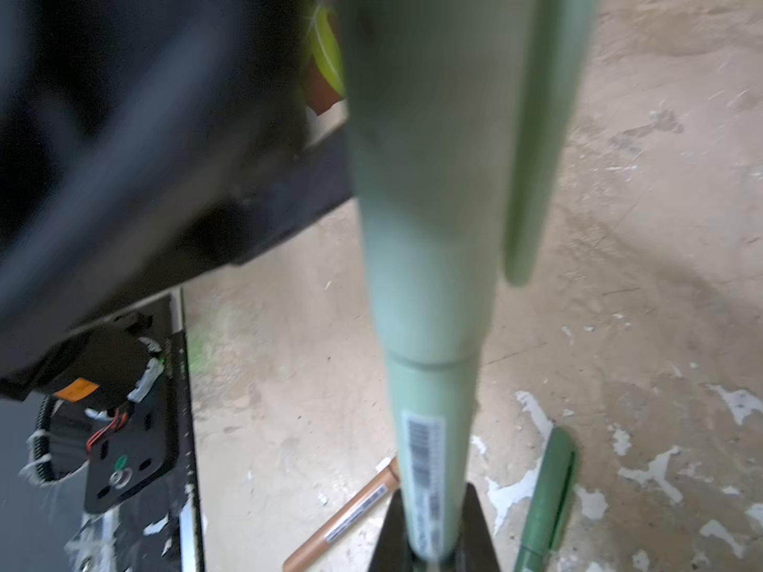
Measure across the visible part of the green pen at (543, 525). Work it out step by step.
Physical size ≈ 1.9 cm
Opposite edges: (525, 521), (563, 531)
Size in pixels = √((563 - 525)² + (531 - 521)²) = 39 px
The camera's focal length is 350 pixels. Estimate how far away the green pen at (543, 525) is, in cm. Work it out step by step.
Depth = focal length × physical size / size in pixels = 350 × 1.9 / 39 = 17.1 cm
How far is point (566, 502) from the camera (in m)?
0.179
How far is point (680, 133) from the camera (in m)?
0.286
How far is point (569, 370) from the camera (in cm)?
21.7
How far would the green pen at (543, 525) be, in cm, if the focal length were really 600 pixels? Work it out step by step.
Depth = focal length × physical size / size in pixels = 600 × 1.9 / 39 = 29.2 cm
